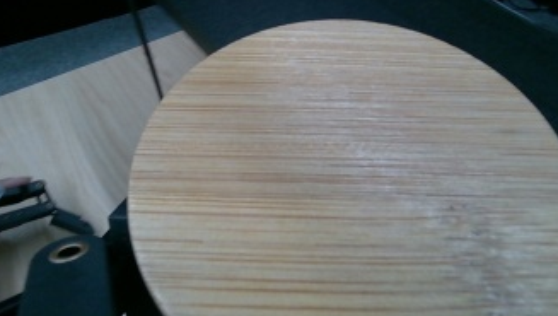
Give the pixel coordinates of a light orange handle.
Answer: can't see any light orange handle
